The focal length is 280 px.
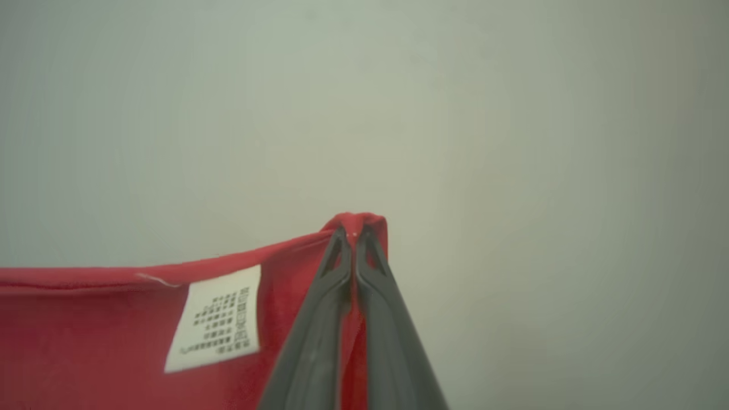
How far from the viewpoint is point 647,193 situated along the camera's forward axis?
0.501 meters

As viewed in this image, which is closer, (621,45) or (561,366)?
(621,45)

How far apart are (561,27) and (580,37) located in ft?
0.120

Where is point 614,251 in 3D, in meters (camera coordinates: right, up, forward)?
(0.479, -0.051, 0.521)

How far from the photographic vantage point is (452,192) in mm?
525

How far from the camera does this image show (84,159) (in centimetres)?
53.5

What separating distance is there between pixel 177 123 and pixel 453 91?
52.4 centimetres

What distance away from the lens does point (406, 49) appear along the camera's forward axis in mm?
494

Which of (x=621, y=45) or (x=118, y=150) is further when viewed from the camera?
(x=118, y=150)

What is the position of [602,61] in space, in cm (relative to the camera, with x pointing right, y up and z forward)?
(40.6, 28.2, 45.7)

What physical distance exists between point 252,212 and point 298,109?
214mm

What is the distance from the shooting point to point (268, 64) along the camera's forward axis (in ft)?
1.664

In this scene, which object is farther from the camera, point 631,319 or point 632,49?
point 631,319

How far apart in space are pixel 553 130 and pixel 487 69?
165 millimetres

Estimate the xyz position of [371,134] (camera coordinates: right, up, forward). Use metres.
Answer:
(0.010, 0.172, 0.519)

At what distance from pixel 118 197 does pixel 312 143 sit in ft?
1.346

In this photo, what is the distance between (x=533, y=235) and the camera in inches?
20.72

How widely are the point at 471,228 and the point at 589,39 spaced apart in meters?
0.378

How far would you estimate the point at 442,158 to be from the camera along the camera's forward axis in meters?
0.518

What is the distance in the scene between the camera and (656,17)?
16.63 inches

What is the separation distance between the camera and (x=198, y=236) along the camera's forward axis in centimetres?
54.6
